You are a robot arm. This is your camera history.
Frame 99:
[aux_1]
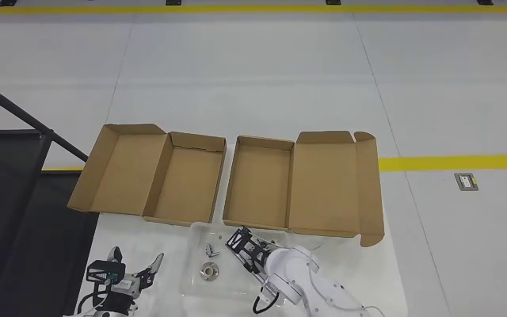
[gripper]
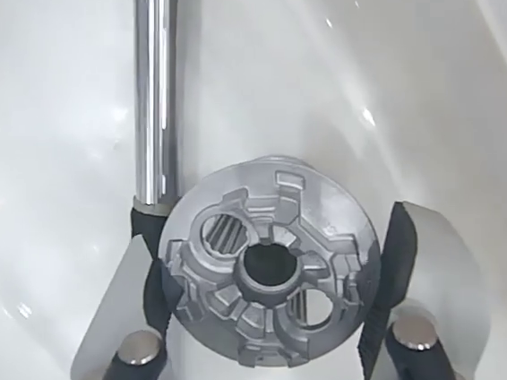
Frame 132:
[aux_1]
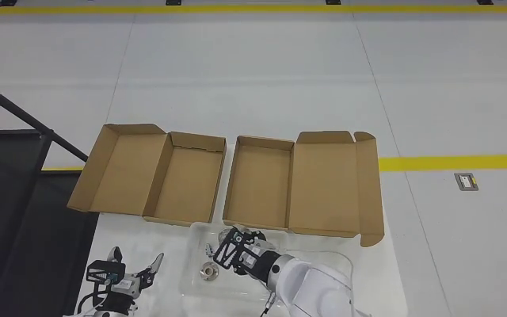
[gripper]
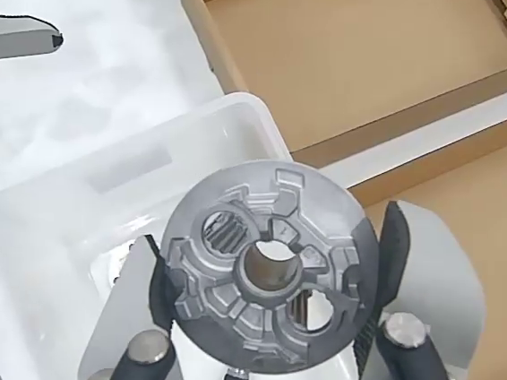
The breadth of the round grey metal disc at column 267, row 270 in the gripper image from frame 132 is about 53 millimetres.
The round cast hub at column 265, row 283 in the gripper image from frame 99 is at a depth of 110 millimetres.
